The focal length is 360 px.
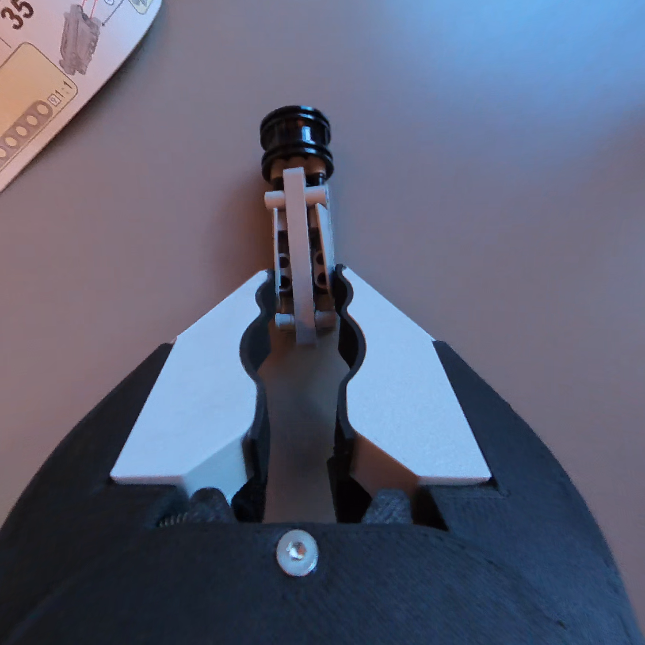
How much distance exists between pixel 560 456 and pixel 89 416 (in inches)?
5.97

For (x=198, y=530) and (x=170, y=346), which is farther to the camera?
(x=170, y=346)

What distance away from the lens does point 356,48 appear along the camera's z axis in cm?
16.8

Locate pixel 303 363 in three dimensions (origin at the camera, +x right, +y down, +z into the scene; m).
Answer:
(-0.008, 0.017, 0.151)

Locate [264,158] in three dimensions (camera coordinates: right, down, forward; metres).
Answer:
(-0.023, -0.066, 0.138)

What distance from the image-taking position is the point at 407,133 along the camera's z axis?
160 mm

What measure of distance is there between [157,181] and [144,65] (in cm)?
7.0

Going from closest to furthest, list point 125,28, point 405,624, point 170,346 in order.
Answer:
point 405,624 < point 170,346 < point 125,28

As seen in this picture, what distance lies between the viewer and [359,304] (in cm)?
11.0

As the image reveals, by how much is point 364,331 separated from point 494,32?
0.164 metres

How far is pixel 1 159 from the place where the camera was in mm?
172

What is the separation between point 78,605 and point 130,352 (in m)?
0.130

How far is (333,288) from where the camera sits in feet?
0.428

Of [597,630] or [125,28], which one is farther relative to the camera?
[125,28]

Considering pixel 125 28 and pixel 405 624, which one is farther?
pixel 125 28

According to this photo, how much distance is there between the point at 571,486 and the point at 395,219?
0.117 metres

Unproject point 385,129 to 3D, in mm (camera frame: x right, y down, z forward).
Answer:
(29, -89, 161)

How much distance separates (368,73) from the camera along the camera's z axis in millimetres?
166

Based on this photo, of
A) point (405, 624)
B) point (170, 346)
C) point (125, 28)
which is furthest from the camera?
point (125, 28)

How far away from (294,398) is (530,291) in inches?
4.11

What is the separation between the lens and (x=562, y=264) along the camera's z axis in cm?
14.5

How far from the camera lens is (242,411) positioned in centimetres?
7.6

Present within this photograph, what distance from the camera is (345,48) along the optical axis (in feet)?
0.555
